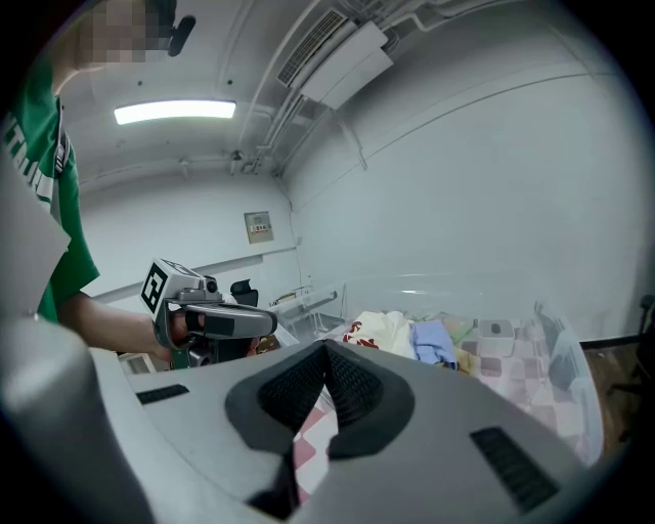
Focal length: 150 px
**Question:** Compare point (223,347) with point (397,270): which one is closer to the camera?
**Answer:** point (223,347)

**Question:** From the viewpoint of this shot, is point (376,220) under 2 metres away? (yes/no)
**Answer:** yes

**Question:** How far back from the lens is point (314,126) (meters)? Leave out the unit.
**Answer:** 1.78

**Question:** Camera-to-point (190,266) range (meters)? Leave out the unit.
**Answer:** 1.85

